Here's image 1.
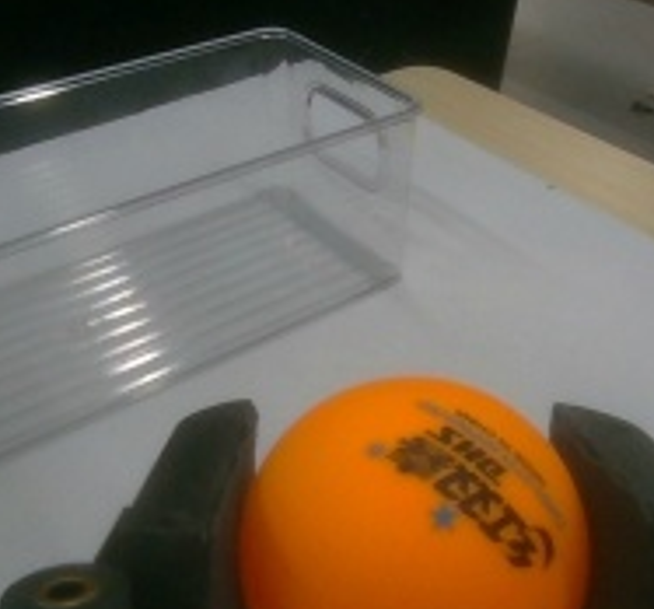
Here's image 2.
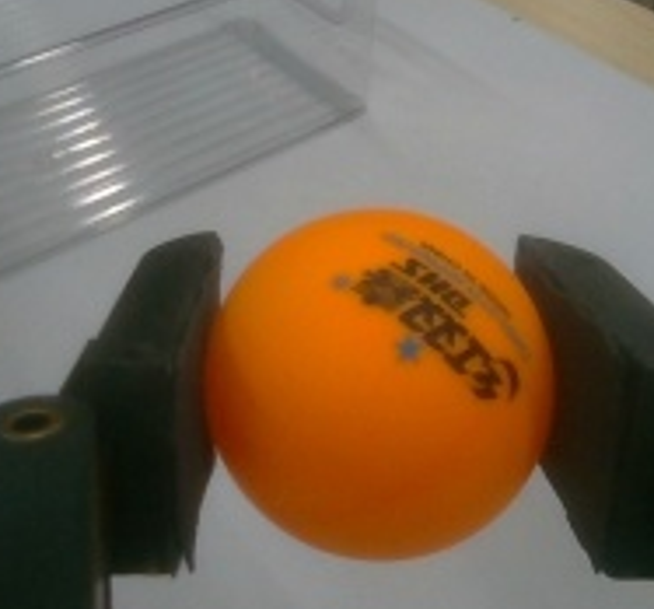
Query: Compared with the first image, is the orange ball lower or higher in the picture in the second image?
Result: higher
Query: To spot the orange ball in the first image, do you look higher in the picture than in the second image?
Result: no
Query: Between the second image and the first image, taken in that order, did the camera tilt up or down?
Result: up
